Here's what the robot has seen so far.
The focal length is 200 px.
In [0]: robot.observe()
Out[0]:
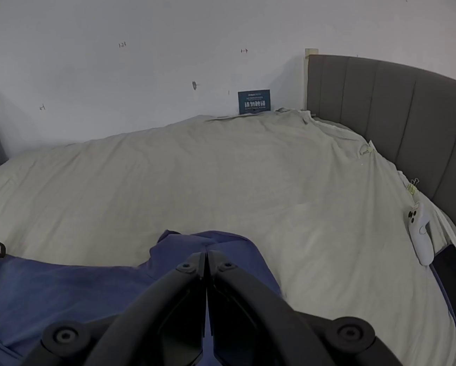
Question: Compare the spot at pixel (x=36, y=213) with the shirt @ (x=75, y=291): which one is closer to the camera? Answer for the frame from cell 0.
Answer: Between the spot at pixel (x=36, y=213) and the shirt @ (x=75, y=291), the lens is nearest to the shirt @ (x=75, y=291).

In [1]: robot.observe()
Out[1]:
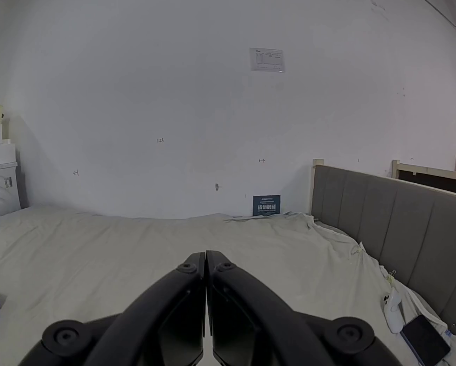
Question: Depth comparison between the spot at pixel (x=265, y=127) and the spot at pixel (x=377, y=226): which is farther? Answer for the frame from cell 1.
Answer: Between the spot at pixel (x=265, y=127) and the spot at pixel (x=377, y=226), the object deeper in the scene is the spot at pixel (x=265, y=127).

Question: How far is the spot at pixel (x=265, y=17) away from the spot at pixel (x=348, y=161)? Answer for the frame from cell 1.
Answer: The 3D distance between the spot at pixel (x=265, y=17) and the spot at pixel (x=348, y=161) comes to 114.5 centimeters.

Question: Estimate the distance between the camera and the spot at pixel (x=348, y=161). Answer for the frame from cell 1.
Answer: Looking through the camera, the spot at pixel (x=348, y=161) is about 125.3 centimeters away.

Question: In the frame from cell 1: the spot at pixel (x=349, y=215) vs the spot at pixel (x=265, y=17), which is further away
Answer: Comparing the spot at pixel (x=265, y=17) and the spot at pixel (x=349, y=215), the more distant object is the spot at pixel (x=265, y=17).

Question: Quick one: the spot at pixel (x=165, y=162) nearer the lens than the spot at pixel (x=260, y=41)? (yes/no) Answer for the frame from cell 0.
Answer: yes

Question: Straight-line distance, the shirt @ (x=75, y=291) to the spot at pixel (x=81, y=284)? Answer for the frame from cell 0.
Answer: As the crow flies, the shirt @ (x=75, y=291) to the spot at pixel (x=81, y=284) is 1.8 centimeters.

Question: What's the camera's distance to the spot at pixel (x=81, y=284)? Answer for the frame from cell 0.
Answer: The estimated depth of the spot at pixel (x=81, y=284) from the camera is 26.5 centimeters.

